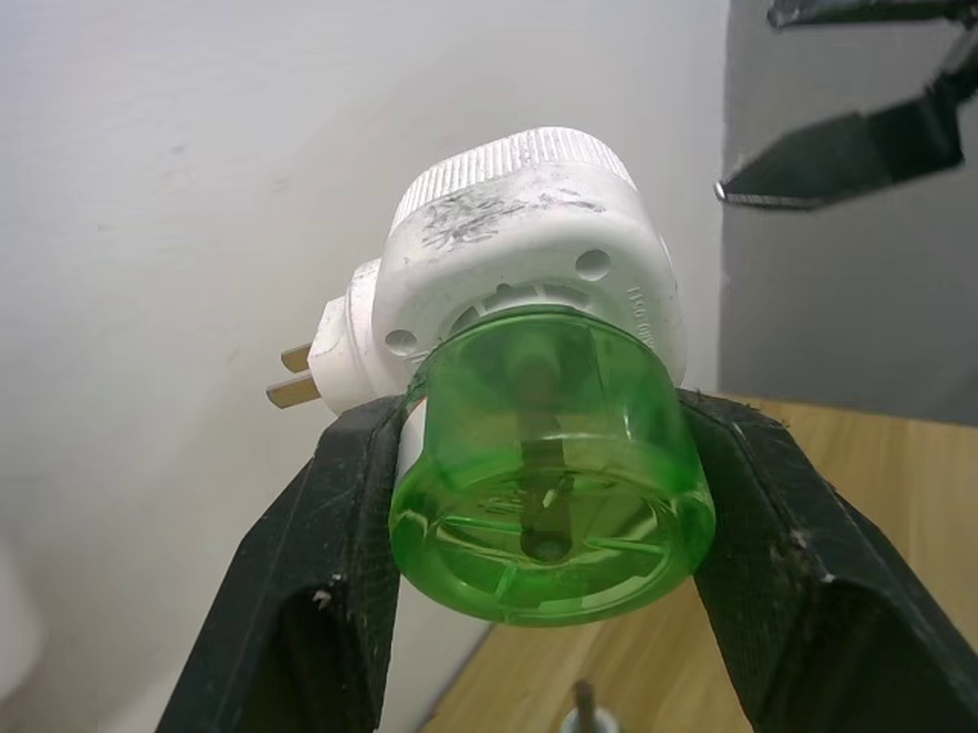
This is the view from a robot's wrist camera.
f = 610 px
**Before the grasp: does the small green bottle @ (552, 504) fit within a 9 centimetres grip aperture? (Y/N)**
Y

**Where along the depth axis is the small green bottle @ (552, 504), counting from the camera in centimetres?**
About 7 centimetres

